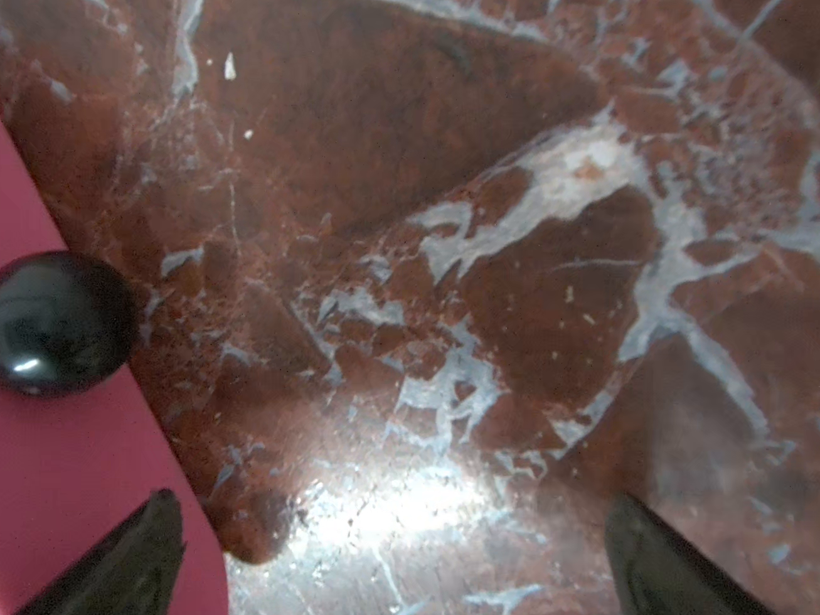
Q1. What's the spacing between the jaw tips and the black knob at (53, 326)?
A) 8 cm B) 15 cm
A1. A

